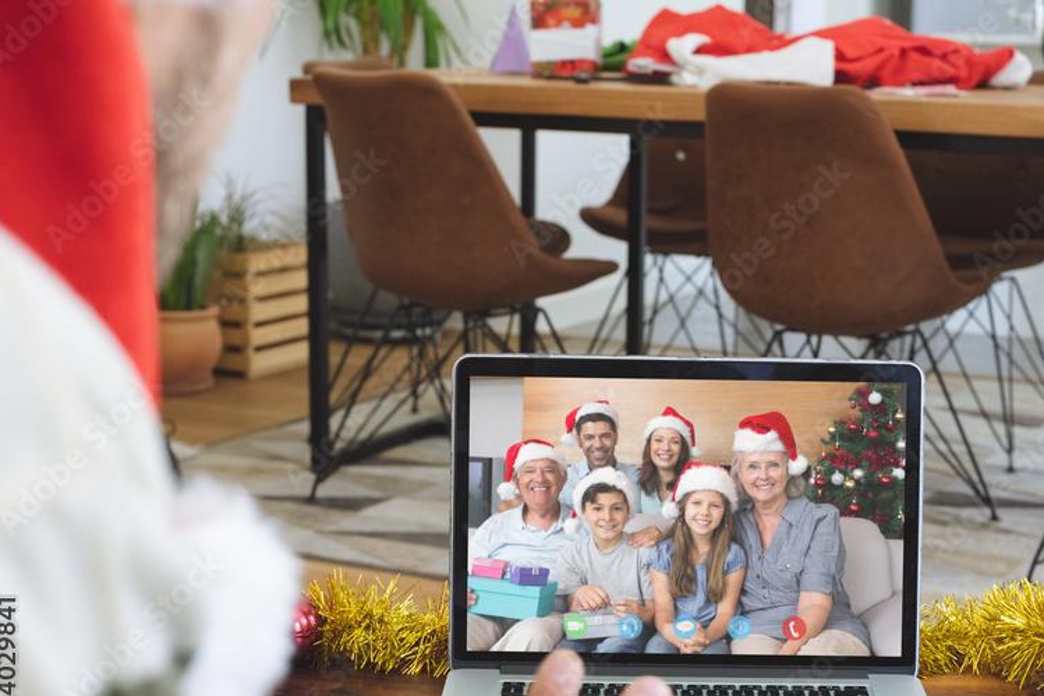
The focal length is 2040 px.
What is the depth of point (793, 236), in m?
2.996
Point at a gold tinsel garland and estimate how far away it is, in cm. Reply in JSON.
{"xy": [379, 626], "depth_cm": 161.6}
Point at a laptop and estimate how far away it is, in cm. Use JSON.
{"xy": [704, 677], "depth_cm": 156.6}
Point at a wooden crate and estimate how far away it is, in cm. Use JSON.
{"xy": [262, 310], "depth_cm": 447.9}
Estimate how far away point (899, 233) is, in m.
2.953
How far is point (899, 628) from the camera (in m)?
1.582
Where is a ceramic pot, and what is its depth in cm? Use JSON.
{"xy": [188, 349], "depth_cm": 415.2}
